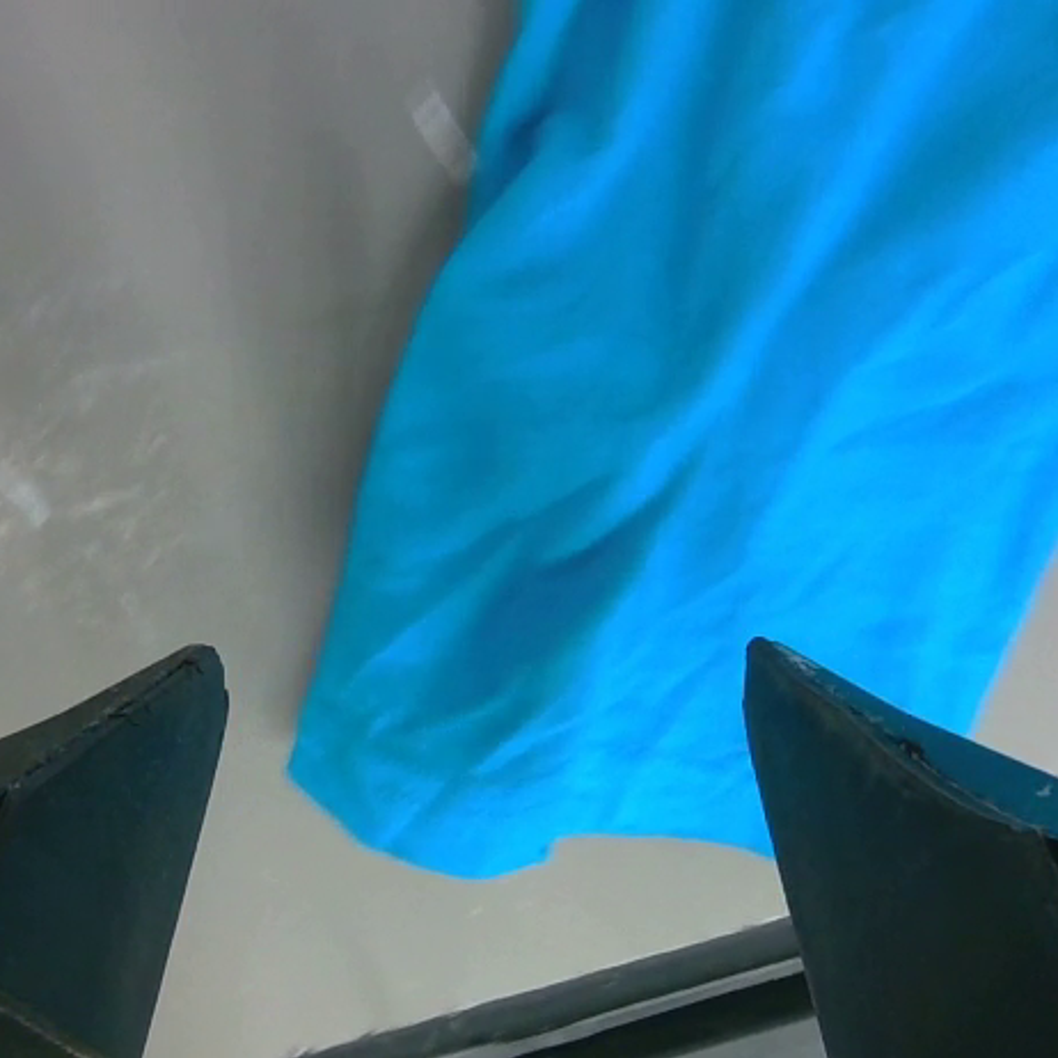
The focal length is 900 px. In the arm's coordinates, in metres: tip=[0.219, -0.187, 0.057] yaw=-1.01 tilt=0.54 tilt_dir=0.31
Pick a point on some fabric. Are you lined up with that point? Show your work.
Fabric: pixel (786, 319)
Going straight down, the gripper lands at: (466, 619)
Error right in the image ≈ 0.062 m
Error up in the image ≈ 0.052 m
Image right, in the arm's axes = (cos(yaw), sin(yaw)) = (cos(-1.01), sin(-1.01)) = (0.532, -0.847)
Image up, in the arm's axes = (-sin(yaw), cos(yaw)) = (0.847, 0.532)
Move = error right · image right + error up · image up = 0.062 · (0.532, -0.847) + 0.052 · (0.847, 0.532) = (0.077, -0.025) m
New position = tip + move = (0.219, -0.187) + (0.077, -0.025) = (0.296, -0.212) m
Distance to move = √(0.077² + (-0.025)²) = 0.081 m
Lined up (within 0.02 m)? 0.081 ≥ 0.02, so no
